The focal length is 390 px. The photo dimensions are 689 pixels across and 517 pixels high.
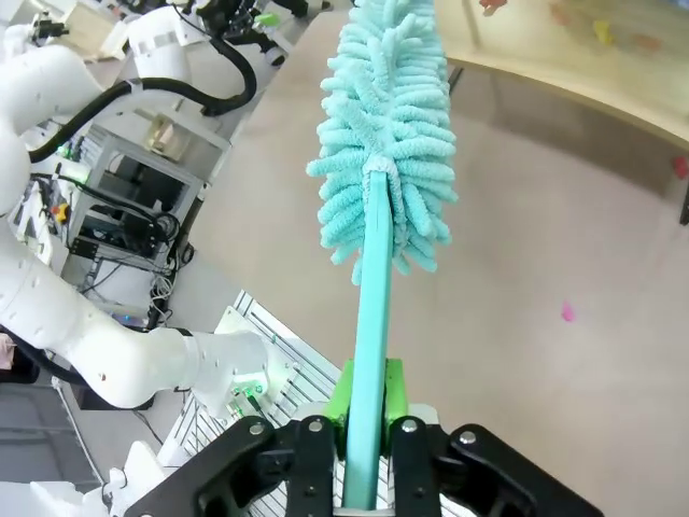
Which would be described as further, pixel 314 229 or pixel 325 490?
pixel 314 229

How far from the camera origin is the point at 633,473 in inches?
11.95

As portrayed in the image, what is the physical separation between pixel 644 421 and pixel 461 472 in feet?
1.31

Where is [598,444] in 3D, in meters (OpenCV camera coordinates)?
(0.298, 0.197, 0.341)

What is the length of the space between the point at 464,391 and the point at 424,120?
1.277 ft

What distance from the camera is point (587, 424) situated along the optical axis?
0.35m

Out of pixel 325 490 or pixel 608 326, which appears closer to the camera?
pixel 325 490

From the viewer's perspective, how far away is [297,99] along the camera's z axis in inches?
29.42

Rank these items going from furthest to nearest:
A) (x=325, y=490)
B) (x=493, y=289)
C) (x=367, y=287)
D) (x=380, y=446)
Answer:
(x=493, y=289) → (x=367, y=287) → (x=380, y=446) → (x=325, y=490)

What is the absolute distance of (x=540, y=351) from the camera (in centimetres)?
40.8

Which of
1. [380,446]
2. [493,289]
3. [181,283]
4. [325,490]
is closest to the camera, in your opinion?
[325,490]

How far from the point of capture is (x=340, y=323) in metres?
0.59

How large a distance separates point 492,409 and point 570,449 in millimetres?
111

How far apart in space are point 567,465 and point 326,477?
0.43 metres

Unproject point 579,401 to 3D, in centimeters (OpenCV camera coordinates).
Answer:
(27.8, 14.9, 36.7)

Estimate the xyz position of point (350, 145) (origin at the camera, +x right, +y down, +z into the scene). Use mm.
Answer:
(7, -52, 160)

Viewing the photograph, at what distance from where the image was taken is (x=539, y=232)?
17.02 inches

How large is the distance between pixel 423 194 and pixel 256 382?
624 mm

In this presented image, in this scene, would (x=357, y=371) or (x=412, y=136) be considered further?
(x=412, y=136)

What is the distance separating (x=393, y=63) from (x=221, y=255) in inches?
27.65

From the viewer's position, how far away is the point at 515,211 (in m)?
0.46

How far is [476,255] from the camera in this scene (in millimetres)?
480

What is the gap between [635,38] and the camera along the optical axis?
237mm
